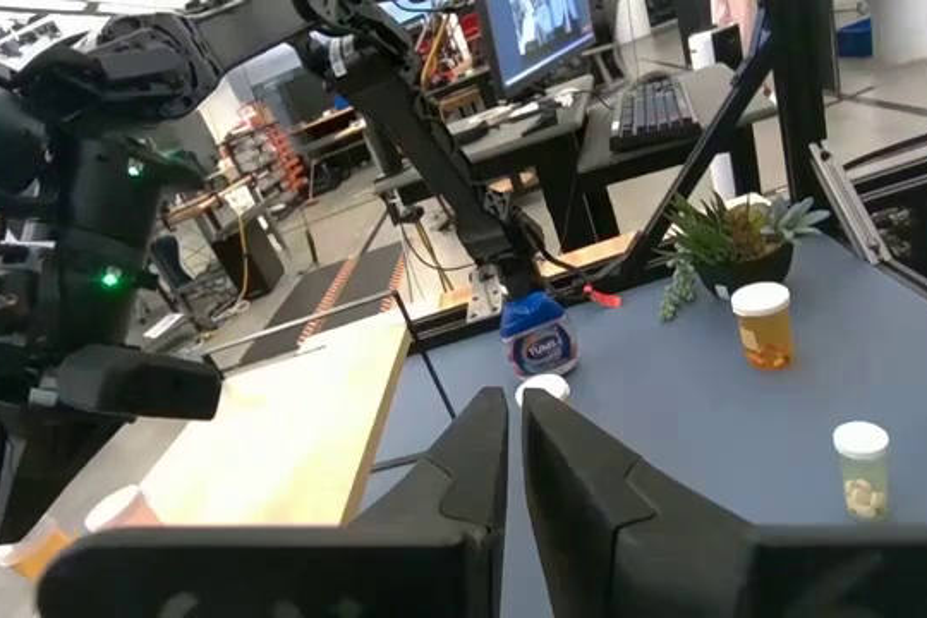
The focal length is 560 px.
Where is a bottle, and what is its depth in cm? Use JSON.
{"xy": [536, 328], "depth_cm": 56.9}
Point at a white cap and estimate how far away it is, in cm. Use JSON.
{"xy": [860, 438], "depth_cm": 32.1}
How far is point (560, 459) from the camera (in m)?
0.076
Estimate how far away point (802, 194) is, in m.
0.636
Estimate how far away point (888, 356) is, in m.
0.447
